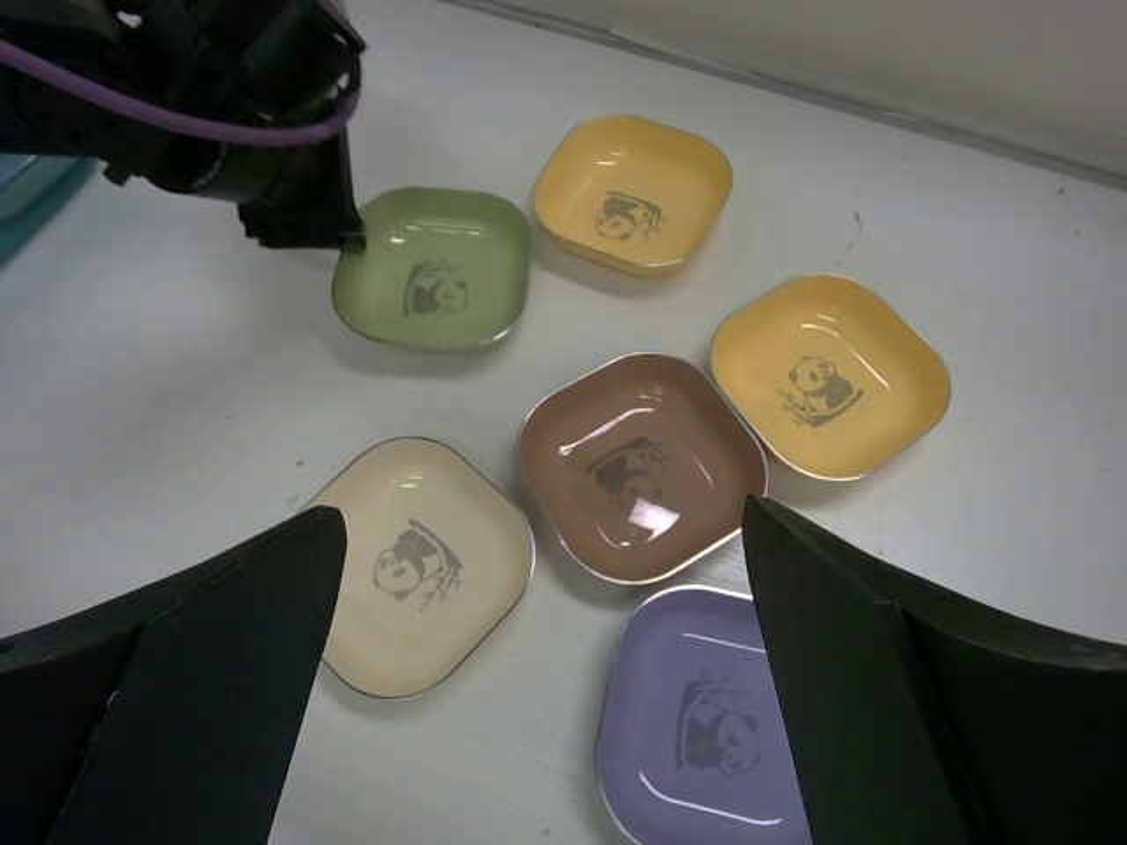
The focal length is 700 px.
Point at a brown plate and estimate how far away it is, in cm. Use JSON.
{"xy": [640, 462], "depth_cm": 47.6}
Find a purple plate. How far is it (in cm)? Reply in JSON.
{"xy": [694, 764], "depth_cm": 39.5}
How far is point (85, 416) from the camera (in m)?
0.507
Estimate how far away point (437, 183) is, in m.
0.593
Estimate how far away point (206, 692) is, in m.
0.093
